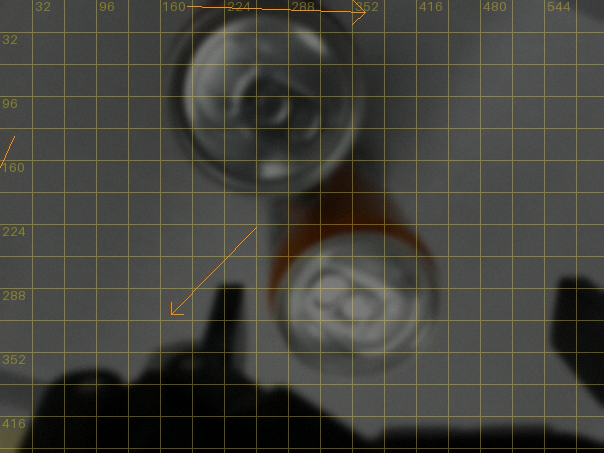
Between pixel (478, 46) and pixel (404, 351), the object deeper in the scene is pixel (478, 46).
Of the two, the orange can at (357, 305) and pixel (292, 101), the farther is the orange can at (357, 305).
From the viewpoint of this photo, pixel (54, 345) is 29.9 cm away.
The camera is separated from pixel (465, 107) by 26.5 cm.
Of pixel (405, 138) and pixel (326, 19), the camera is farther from pixel (405, 138).
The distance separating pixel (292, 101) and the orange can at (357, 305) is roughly 6.8 cm.
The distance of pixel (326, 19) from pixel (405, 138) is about 12.7 cm.
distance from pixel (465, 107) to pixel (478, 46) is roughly 2.6 cm
